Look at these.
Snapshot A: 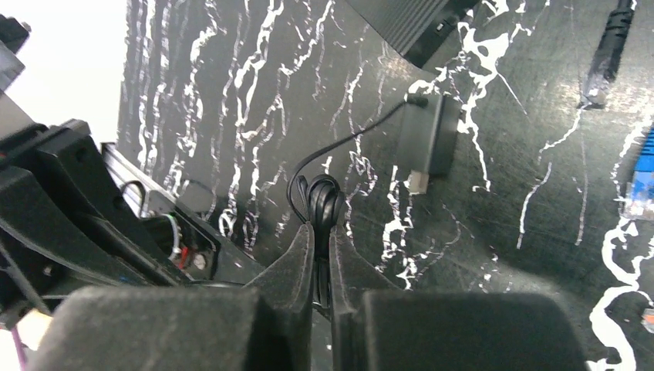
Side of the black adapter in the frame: right.
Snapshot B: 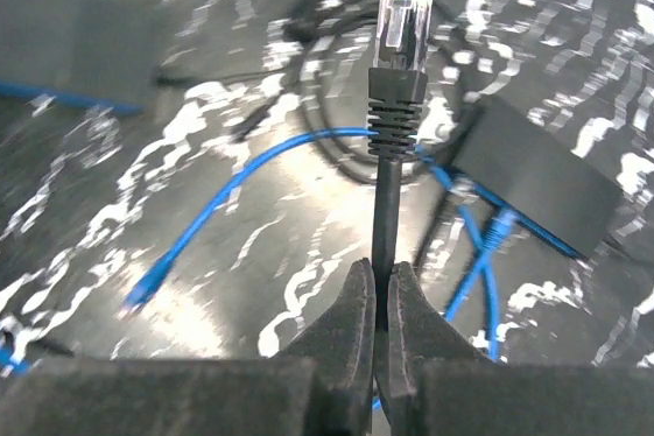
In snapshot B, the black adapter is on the right.
